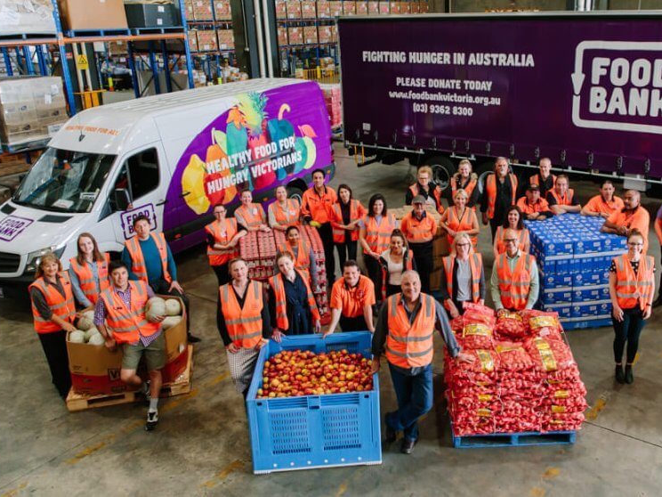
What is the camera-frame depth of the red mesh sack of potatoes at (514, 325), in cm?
654.7
